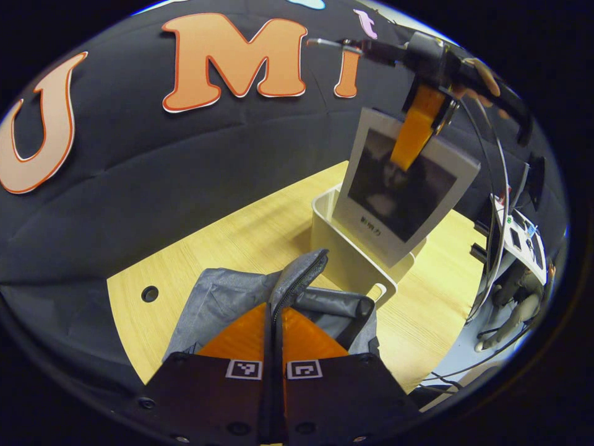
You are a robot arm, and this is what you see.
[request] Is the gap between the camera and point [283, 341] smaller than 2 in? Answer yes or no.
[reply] no
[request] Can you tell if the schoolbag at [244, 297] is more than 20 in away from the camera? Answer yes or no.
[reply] no
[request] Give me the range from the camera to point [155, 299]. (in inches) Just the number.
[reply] 14.8
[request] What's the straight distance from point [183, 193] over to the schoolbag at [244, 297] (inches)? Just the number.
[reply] 12.6
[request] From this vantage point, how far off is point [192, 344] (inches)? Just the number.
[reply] 11.0
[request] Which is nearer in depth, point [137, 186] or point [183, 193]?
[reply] point [137, 186]
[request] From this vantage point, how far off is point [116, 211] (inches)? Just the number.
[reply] 12.1
